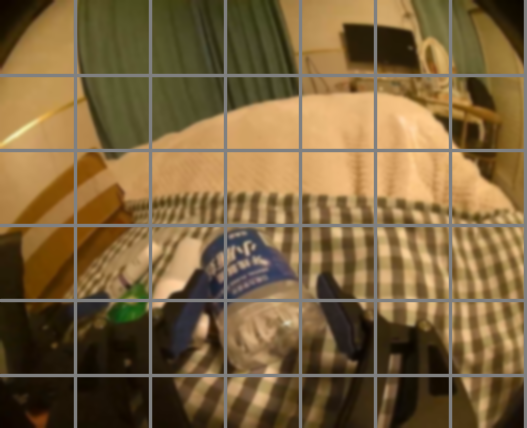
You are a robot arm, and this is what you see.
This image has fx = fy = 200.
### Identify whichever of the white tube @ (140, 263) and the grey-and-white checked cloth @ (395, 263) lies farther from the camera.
The white tube

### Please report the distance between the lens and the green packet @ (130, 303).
0.141m

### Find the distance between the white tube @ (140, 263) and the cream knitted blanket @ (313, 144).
0.276m

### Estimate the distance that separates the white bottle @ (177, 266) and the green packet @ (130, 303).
0.064m

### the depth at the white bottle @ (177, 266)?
0.144m

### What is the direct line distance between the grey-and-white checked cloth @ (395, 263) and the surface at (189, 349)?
0.162m

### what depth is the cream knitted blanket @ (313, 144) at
0.277m

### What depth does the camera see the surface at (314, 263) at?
0.154m

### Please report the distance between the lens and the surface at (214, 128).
0.381m

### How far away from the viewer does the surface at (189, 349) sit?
0.124m

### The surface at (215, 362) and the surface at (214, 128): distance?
0.400m

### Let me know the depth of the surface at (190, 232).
0.228m

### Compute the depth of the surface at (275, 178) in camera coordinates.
0.245m

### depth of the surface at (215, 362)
0.114m

